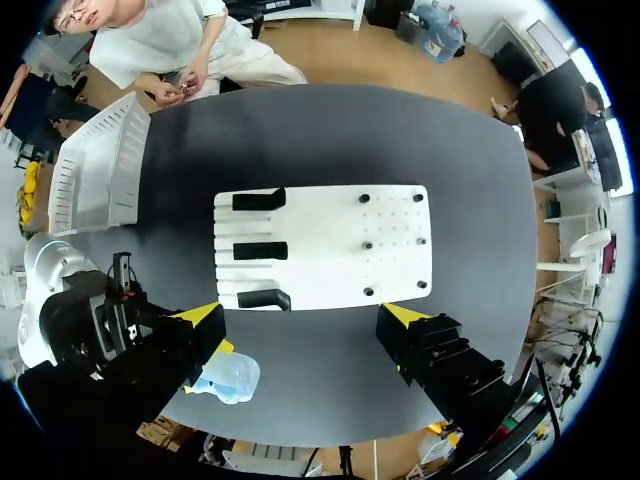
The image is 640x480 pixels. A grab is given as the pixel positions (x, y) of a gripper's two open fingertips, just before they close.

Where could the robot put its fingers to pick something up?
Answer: [[260, 187], [261, 220]]

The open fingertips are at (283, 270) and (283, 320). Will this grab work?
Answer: Yes

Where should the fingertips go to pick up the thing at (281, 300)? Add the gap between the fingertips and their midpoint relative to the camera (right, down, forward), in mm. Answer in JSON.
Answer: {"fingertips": [[264, 280], [267, 312]], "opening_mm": 42, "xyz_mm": [-53, 79, 253]}

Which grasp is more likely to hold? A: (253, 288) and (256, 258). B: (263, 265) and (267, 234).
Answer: B

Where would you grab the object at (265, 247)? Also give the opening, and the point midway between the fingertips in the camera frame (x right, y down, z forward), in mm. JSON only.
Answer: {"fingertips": [[262, 233], [263, 266]], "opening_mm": 41, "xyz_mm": [-56, 21, 256]}

